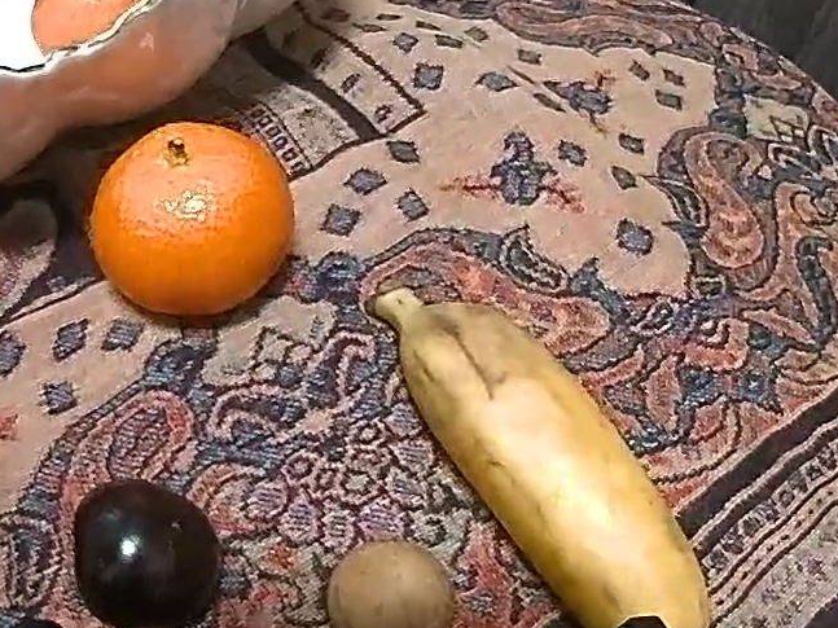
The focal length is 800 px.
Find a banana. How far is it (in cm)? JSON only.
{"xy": [551, 469], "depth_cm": 14.5}
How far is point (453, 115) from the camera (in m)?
0.220
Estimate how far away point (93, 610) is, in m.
0.140
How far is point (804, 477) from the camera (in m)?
0.170
